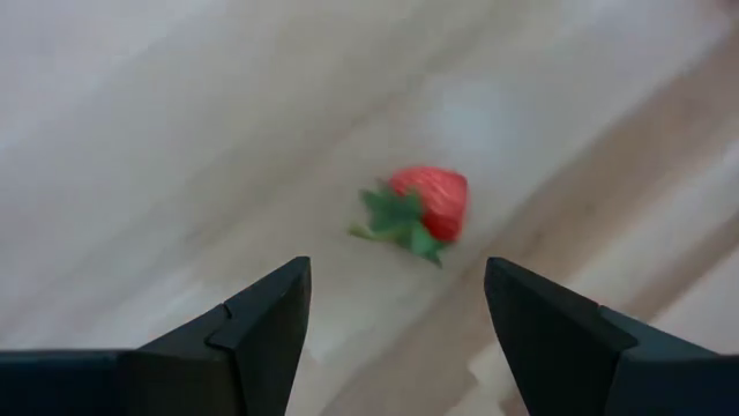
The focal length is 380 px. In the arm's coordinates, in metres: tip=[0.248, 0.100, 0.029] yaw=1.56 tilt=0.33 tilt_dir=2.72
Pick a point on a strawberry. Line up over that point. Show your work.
Strawberry: pixel (417, 206)
Spot straight below the gripper: (381, 252)
Gap right in the image ≈ 0.014 m
Gap up in the image ≈ 0.019 m
Image right, in the arm's axes = (cos(yaw), sin(yaw)) = (cos(1.56), sin(1.56)) = (0.011, 1.000)
Image up, in the arm's axes = (-sin(yaw), cos(yaw)) = (-1.000, 0.011)
Move = gap right · image right + gap up · image up = 0.014 · (0.011, 1.000) + 0.019 · (-1.000, 0.011) = (-0.019, 0.014) m
New position = tip + move = (0.248, 0.100) + (-0.019, 0.014) = (0.229, 0.114) m
Distance to move = √((-0.019)² + 0.014²) = 0.024 m
Lined up before the move (within 0.02 m)? 0.024 ≥ 0.02, so no
